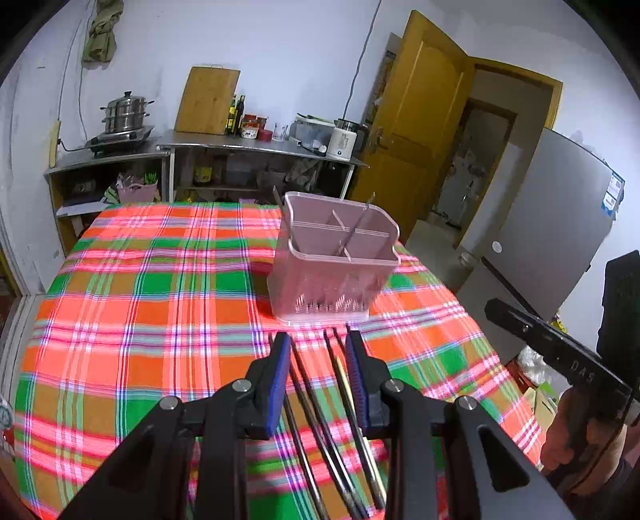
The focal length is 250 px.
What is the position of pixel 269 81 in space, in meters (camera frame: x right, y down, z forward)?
(-0.294, -1.220, 1.172)

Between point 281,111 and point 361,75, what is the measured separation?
671mm

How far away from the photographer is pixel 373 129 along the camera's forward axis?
4.360 feet

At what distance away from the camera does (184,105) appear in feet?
3.431

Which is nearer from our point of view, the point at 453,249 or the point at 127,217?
the point at 127,217

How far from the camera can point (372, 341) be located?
329mm

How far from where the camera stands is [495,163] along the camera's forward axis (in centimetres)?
209.6

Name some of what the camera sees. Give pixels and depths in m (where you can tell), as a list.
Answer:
- grey fridge (552, 216)
- plaid tablecloth (152, 288): 0.282 m
- yellow door (416, 120): 1.356 m
- pink divided utensil holder (336, 264): 0.270 m
- steel shelf (256, 148): 1.063 m

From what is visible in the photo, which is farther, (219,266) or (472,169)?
(472,169)

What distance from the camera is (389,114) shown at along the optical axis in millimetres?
1269

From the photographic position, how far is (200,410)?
6.6cm

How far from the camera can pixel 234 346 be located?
264 millimetres

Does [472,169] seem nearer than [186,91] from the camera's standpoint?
No

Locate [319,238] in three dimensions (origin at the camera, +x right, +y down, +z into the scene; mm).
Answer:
(3, -44, 294)

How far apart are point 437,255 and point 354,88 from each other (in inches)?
73.29

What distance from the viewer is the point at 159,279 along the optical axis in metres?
0.296

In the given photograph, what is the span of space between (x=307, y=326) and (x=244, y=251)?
6.75 inches

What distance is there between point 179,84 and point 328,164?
119.6 centimetres
